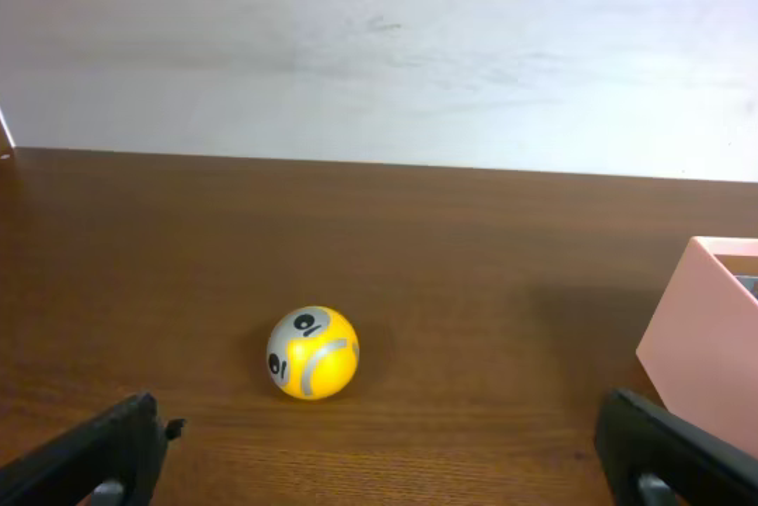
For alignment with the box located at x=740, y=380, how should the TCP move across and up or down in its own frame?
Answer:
Right 7.4 in, then down 3.6 in
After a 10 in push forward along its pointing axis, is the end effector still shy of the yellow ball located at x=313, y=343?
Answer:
No
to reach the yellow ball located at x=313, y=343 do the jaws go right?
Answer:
No
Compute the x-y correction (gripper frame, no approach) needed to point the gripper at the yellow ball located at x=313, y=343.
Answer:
Left 1.6 in, then down 3.7 in
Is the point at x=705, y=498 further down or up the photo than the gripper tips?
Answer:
Down
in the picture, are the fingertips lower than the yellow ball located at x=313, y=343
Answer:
Yes
